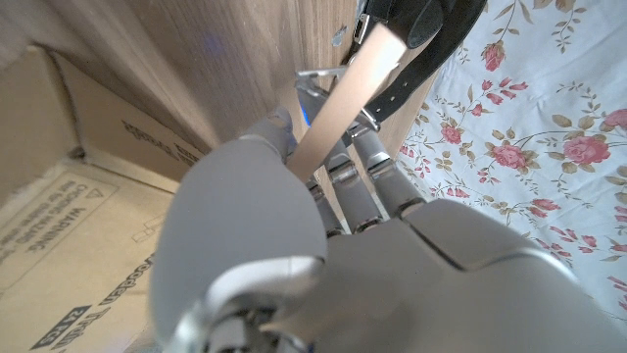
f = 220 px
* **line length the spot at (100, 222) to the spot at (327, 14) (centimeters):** 20.1
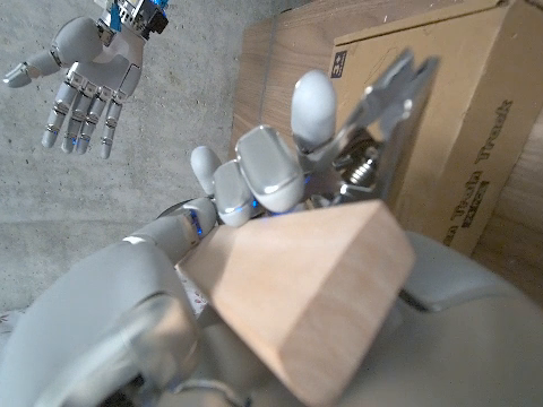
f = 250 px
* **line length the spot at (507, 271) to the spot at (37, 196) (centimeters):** 96.9
